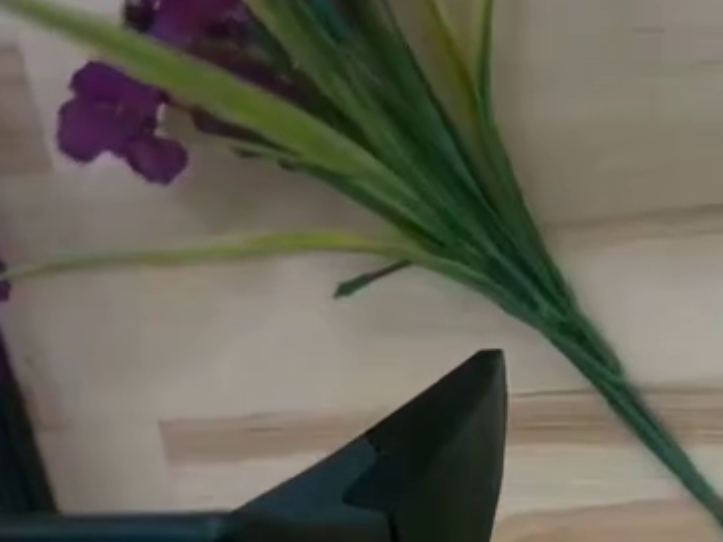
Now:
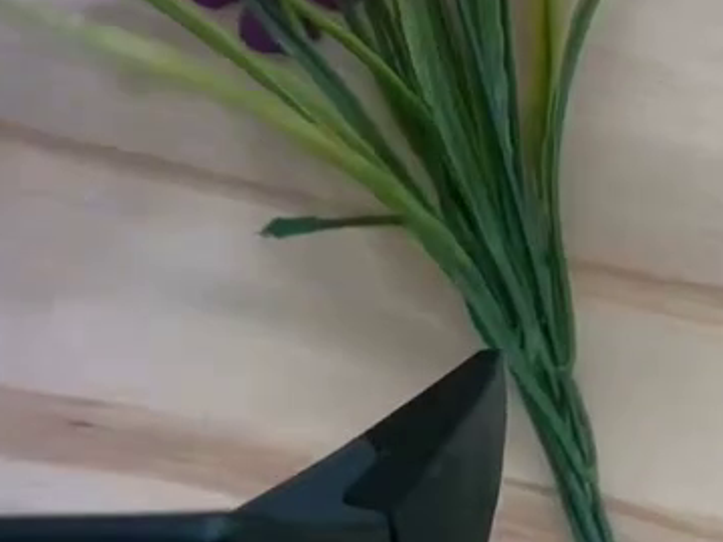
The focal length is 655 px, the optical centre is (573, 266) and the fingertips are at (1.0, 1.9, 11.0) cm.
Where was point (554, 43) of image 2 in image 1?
[472, 86]
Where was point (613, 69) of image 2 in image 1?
[521, 75]
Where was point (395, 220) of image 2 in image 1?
[418, 262]
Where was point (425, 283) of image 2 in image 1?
[461, 292]
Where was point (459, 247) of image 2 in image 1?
[465, 266]
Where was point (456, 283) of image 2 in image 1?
[477, 289]
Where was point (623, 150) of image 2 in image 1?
[554, 131]
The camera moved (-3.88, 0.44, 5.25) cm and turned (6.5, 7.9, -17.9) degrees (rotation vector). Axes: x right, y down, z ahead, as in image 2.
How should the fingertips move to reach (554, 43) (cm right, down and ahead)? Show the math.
In image 1: (472, 86)
Lens distortion: small
Without the rotation = (472, 86) rotated by (-6.5, -7.9, 17.9) degrees = (432, 123)
Disparity in x = 432 - 554 = -122 px
Pixels from centre = 432 - 573 = -141 px
Depth = (focal length * move right - pixels from centre * move ahead) / disparity = (655 * (-3.88) - (-141) * 5.25) / (-122) = (-2541.4 - (-740.25)) / (-122) = -1801.15 / (-122) = 14.8 cm
Right of the camera = (x - centre x) * depth / focal length = (554 - 573) * 14.8 / 655 = -0.4 cm
Down from the camera = (y - centre y) * depth / focal length = (43 - 266) * 14.8 / 655 = -5.0 cm
From the fingertips = (right, down, depth) - fingertips = (-0.4, -5.0, 14.8) - (1.0, 1.9, 11.0) = (-1.4, -6.9, 3.8) cm
Would closing now pinch that exact spot? no
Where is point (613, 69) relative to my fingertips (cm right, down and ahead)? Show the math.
In image 1: (521, 75)
Lens distortion: small
Without the rotation = (521, 75) rotated by (-6.5, -7.9, 17.9) degrees = (482, 130)
Disparity in x = 482 - 613 = -131 px
Pixels from centre = 482 - 573 = -91 px
Depth = (focal length * move right - pixels from centre * move ahead) / disparity = (655 * (-3.88) - (-91) * 5.25) / (-131) = (-2541.4 - (-477.75)) / (-131) = -2063.65 / (-131) = 15.8 cm
Right of the camera = (x - centre x) * depth / focal length = (613 - 573) * 15.8 / 655 = 1.0 cm
Down from the camera = (y - centre y) * depth / focal length = (69 - 266) * 15.8 / 655 = -4.8 cm
From the fingertips = (right, down, depth) - fingertips = (1.0, -4.8, 15.8) - (1.0, 1.9, 11.0) = (0.0, -6.7, 4.8) cm
Would closing now pinch that exact spot? no
